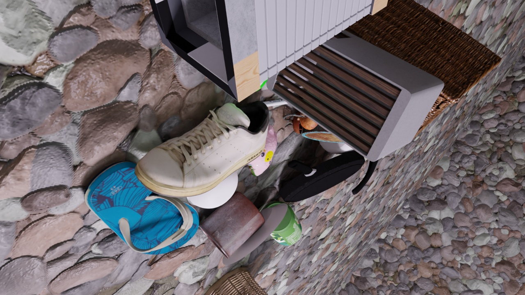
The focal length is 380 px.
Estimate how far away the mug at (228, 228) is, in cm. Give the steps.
Opposite edges: (212, 242), (253, 204)
Real size across the view ≈ 11.5 cm
Apparent size = √((253 - 212)² + (242 - 204)²) = 56 px
Depth = focal length × real size / apparent size = 380 × 11.5 / 56 = 78.0 cm
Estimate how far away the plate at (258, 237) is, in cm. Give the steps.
Opposite edges: (281, 203), (232, 263)
Real size across the view ≈ 17.1 cm
Apparent size = √((281 - 232)² + (263 - 203)²) = 77 px
Depth = focal length × real size / apparent size = 380 × 17.1 / 77 = 84.4 cm
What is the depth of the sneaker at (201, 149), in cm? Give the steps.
Opposite edges: (148, 189), (268, 110)
Real size across the view ≈ 21.2 cm
Apparent size = √((268 - 148)² + (189 - 110)²) = 144 px
Depth = focal length × real size / apparent size = 380 × 21.2 / 144 = 55.9 cm
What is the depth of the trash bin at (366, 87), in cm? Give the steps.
Opposite edges: (299, 58), (413, 139)
Real size across the view ≈ 22.1 cm
Apparent size = √((413 - 299)² + (139 - 58)²) = 140 px
Depth = focal length × real size / apparent size = 380 × 22.1 / 140 = 60.0 cm
